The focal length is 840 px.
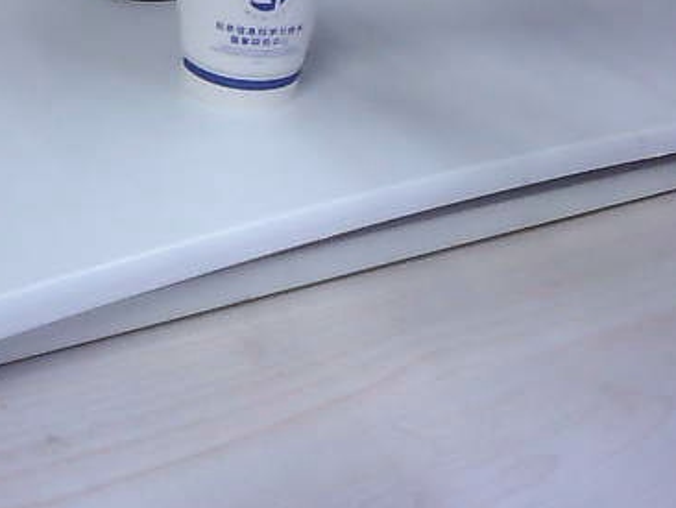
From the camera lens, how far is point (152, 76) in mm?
352

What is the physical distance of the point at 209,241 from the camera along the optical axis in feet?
0.90

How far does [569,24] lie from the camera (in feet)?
1.53

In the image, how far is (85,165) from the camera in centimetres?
29.3

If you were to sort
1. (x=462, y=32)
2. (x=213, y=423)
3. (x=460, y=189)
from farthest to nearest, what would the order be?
(x=462, y=32)
(x=460, y=189)
(x=213, y=423)

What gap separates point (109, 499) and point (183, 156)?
12.6 cm

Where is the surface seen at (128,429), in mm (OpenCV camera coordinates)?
(-68, 57, 269)

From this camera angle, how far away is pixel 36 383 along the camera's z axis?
27.8 cm

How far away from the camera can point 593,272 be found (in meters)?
0.38

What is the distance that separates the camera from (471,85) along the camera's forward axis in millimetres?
390

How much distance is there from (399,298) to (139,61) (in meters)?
0.15

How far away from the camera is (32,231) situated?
26.1 centimetres

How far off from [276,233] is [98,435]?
0.09 meters

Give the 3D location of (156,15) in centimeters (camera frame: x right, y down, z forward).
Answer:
(-8.8, -11.5, 40.0)

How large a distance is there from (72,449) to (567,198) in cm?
24.9

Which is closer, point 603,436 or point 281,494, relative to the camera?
point 281,494

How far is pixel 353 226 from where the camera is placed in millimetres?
310

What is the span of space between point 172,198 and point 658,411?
19.1 cm

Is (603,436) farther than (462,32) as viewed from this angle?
No

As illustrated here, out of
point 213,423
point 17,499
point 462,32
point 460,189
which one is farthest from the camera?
point 462,32

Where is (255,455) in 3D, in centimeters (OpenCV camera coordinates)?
(-2.7, 6.5, 26.9)

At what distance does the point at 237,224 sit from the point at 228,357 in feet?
0.17

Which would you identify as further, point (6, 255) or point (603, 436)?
point (603, 436)
